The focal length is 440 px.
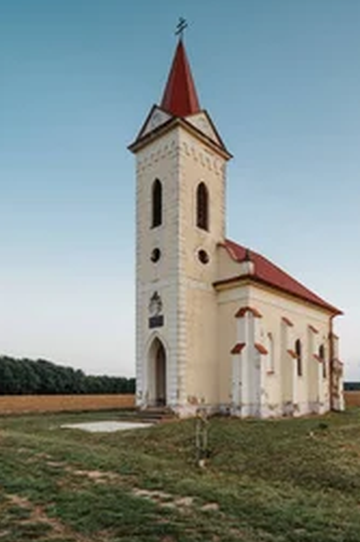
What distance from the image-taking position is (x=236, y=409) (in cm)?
1949

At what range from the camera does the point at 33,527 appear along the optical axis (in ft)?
17.4

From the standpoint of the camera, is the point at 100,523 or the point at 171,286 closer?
the point at 100,523

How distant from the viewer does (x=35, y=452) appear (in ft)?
35.4

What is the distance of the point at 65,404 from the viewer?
38.7 m

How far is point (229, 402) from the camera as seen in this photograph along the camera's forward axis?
20332 mm

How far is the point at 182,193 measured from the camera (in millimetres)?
22411

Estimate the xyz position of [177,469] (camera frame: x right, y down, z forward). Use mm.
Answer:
(-69, 4224, 8842)

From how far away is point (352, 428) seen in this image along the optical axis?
13.9m

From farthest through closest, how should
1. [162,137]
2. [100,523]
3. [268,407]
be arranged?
[162,137], [268,407], [100,523]

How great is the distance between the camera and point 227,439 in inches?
490

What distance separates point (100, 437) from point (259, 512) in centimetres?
948

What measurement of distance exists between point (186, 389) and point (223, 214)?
9.59m

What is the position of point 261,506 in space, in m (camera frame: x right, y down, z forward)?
(1.19, 3.54, 5.94)

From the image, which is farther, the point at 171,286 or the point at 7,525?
the point at 171,286

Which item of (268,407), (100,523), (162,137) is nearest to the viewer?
(100,523)

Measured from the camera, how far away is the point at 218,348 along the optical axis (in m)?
21.9

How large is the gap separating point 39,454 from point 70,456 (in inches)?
32.7

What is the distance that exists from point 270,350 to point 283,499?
1604 centimetres

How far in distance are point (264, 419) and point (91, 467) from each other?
10.7m

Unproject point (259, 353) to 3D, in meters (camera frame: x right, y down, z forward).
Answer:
(3.69, 3.87, 19.77)

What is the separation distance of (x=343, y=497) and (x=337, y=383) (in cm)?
2228
